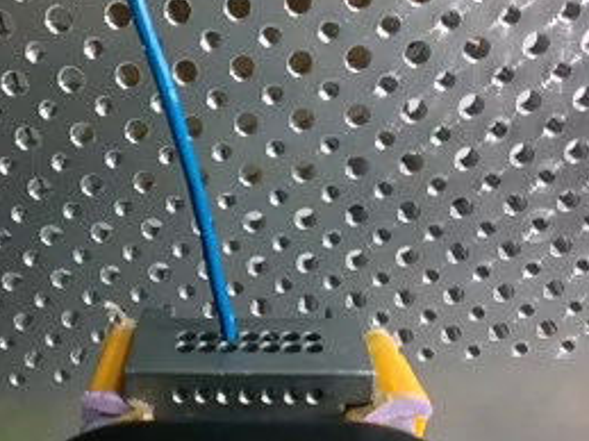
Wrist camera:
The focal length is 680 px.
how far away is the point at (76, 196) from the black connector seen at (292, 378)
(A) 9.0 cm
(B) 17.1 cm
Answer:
B
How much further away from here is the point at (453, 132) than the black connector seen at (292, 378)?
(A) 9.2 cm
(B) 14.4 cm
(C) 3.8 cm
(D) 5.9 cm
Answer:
B
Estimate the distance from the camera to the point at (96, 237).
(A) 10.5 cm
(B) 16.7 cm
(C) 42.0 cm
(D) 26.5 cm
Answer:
D
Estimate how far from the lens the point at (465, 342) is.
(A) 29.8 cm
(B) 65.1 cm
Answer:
A
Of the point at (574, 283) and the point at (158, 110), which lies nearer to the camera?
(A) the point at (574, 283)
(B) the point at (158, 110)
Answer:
B
